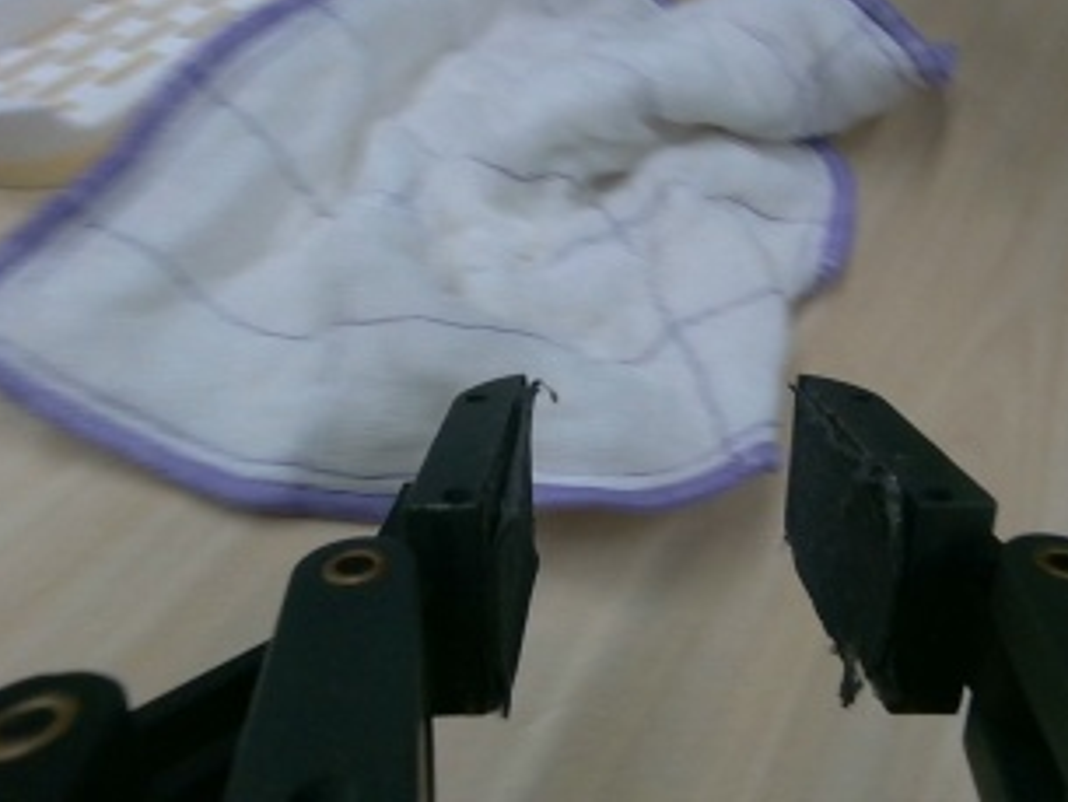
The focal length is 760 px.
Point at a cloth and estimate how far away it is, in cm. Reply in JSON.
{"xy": [474, 176], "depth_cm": 22.8}
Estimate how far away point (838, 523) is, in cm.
8.7
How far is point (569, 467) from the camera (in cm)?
15.8
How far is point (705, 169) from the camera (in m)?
0.234
